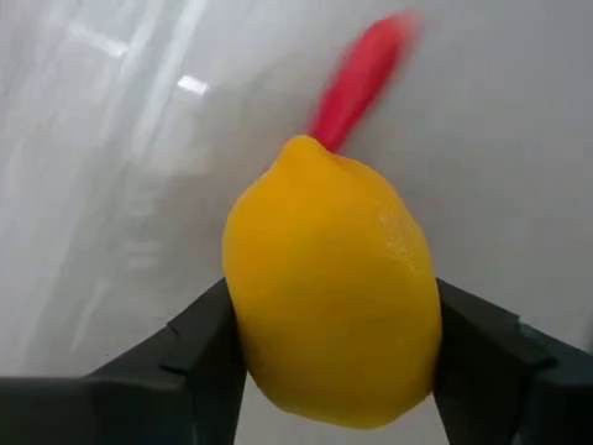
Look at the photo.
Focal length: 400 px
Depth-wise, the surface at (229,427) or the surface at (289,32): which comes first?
the surface at (229,427)
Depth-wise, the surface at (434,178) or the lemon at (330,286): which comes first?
the lemon at (330,286)
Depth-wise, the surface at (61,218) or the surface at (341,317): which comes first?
the surface at (341,317)
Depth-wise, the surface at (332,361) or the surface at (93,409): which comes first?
the surface at (93,409)
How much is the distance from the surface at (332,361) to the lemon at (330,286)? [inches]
0.6 inches
